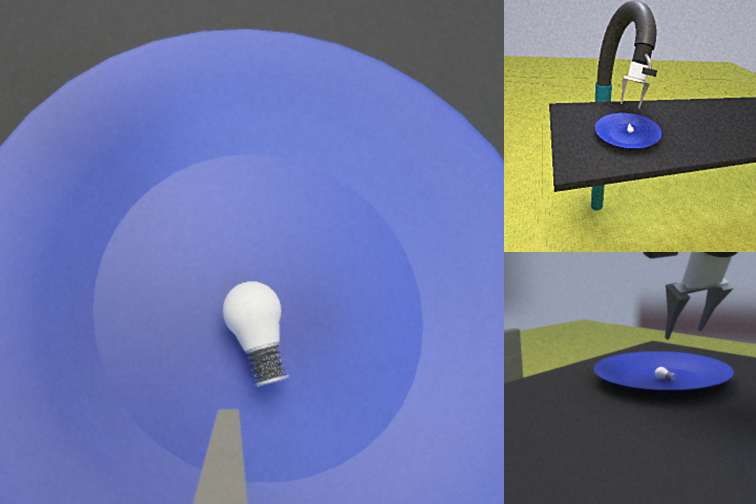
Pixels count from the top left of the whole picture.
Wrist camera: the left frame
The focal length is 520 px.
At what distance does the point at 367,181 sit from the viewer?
0.804ft

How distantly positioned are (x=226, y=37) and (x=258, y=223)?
0.085m

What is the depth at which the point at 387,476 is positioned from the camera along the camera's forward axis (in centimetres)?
20.3

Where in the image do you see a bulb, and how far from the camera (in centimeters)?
[256,327], 19.6 centimeters

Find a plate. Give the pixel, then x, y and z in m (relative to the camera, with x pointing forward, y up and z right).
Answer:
[147,354], at (0.205, -0.041, -0.042)

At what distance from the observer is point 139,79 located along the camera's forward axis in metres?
0.225

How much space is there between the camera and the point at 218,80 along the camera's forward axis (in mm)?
237

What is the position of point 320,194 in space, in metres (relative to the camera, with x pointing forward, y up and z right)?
(0.241, 0.027, 0.031)

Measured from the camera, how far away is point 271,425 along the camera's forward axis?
0.672 feet

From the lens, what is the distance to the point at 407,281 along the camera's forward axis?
23.5 centimetres

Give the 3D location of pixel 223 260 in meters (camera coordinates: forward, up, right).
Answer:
(0.223, -0.004, -0.013)

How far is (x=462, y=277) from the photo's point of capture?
234 millimetres

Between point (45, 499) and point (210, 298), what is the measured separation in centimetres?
9.6

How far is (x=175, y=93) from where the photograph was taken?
0.232m
